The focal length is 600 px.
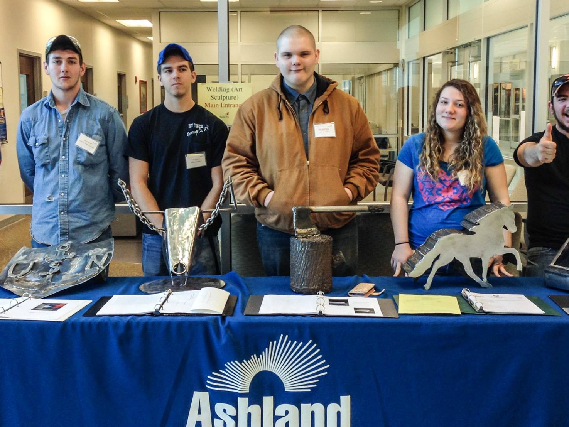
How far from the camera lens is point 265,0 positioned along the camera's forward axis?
3.54 m

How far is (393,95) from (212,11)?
4.70ft

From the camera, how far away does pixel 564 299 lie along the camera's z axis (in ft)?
6.78

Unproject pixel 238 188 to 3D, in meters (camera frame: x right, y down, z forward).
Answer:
(-0.19, -0.10, 2.43)

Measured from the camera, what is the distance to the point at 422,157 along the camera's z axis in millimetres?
2375

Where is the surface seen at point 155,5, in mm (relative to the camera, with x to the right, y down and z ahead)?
(-805, -1293, 3705)

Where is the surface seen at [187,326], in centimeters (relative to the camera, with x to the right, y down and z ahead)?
(-29, 34, 182)

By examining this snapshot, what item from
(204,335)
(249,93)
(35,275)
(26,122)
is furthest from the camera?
(249,93)

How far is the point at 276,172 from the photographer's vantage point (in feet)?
8.08

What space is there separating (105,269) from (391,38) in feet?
8.67

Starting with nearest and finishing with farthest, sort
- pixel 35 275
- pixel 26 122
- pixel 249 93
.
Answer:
pixel 35 275 → pixel 26 122 → pixel 249 93

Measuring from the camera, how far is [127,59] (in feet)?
12.6

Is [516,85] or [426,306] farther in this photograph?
[516,85]

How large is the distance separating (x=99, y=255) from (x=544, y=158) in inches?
70.1

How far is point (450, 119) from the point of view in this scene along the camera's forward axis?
2.31 meters

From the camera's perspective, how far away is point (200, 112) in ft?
8.93

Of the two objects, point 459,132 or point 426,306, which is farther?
point 459,132

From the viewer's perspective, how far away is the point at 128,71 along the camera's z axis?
3.80 meters

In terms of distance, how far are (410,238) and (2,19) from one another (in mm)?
3873

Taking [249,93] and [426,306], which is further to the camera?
[249,93]

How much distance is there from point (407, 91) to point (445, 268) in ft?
6.84

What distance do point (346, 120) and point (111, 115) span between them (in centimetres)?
105

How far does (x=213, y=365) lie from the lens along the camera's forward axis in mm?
1828
